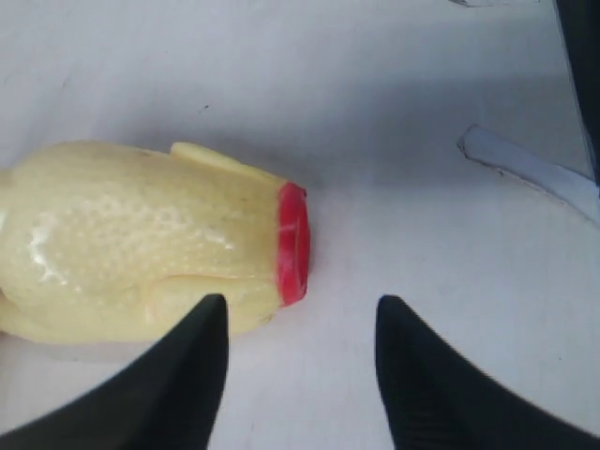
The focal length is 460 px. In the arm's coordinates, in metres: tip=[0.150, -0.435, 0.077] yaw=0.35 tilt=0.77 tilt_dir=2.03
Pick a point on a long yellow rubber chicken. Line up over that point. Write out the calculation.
Long yellow rubber chicken: at (119, 233)
Spot straight below the gripper: (323, 358)
Error right in the image ≈ -0.070 m
Error up in the image ≈ 0.038 m
Image right, in the arm's axes = (cos(yaw), sin(yaw)) = (cos(0.35), sin(0.35)) = (0.939, 0.343)
Image up, in the arm's axes = (-sin(yaw), cos(yaw)) = (-0.343, 0.939)
Move = error right × image right + error up × image up = -0.070 × (0.939, 0.343) + 0.038 × (-0.343, 0.939) = (-0.079, 0.012) m
Goal = tip + move = (0.150, -0.435) + (-0.079, 0.012) = (0.071, -0.423) m
Length of the move = √((-0.079)² + 0.012²) = 0.080 m
Already lined up (within 0.02 m)? 0.080 ≥ 0.02, so no
